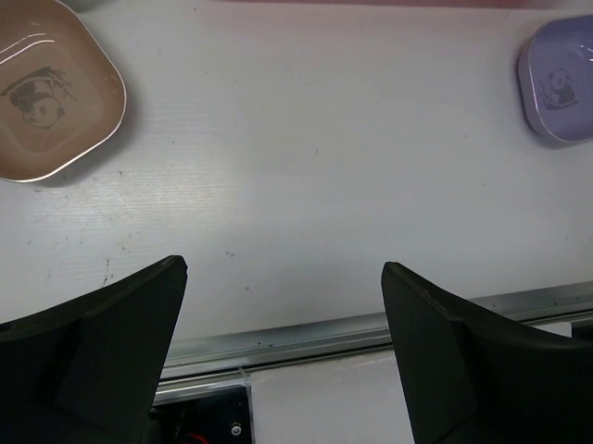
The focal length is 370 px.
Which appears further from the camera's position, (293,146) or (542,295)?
(542,295)

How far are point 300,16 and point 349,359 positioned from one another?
1.232ft

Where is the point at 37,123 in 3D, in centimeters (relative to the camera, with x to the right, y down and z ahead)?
(-24.1, -9.5, 33.5)

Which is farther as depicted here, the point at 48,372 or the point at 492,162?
the point at 492,162

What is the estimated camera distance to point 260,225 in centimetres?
38.2

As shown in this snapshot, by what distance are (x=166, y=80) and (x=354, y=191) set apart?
8.86 inches

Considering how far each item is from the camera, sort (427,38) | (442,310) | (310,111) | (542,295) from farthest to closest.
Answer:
(542,295) > (427,38) > (310,111) > (442,310)

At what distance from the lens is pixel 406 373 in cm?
11.6

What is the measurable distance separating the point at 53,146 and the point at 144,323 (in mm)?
309

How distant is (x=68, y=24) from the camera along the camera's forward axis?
12.75 inches

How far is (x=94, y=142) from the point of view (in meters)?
0.325

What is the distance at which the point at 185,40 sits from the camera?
0.364 meters

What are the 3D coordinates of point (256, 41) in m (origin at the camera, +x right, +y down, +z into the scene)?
(-0.042, -0.193, 0.379)

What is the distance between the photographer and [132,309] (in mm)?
104

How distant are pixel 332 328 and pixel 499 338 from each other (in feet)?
1.137

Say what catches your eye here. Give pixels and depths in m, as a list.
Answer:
- pinkish-tan plate (46, 102): 0.337 m
- lavender plate (561, 79): 0.456 m

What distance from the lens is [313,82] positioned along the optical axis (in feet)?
1.285

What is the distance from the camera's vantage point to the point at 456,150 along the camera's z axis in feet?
1.404
